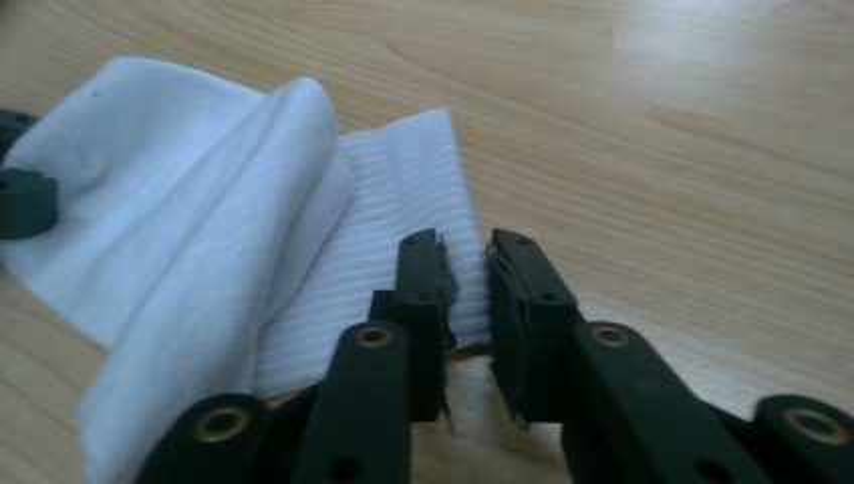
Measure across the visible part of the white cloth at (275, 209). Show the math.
Actual span ≈ 11.3 cm
Edges: (45, 301), (453, 139)
Apparent span = √((453 - 45)² + (301 - 139)²) = 439 px
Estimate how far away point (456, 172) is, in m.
0.12
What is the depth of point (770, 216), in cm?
11.7
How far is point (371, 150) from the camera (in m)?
0.13
